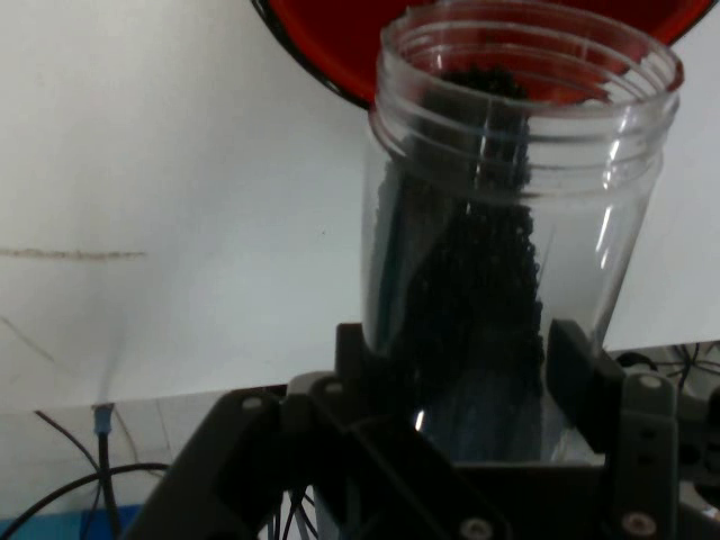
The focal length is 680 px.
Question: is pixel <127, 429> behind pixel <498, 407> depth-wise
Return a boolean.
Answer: true

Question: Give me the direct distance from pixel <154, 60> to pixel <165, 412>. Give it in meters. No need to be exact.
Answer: 1.14 metres

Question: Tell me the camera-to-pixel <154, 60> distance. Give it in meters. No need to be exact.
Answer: 0.27 metres

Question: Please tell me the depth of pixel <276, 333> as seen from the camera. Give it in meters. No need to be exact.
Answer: 0.40 metres

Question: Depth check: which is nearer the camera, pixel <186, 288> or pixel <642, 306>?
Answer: pixel <186, 288>

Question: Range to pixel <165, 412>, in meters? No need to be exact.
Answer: 1.31 metres

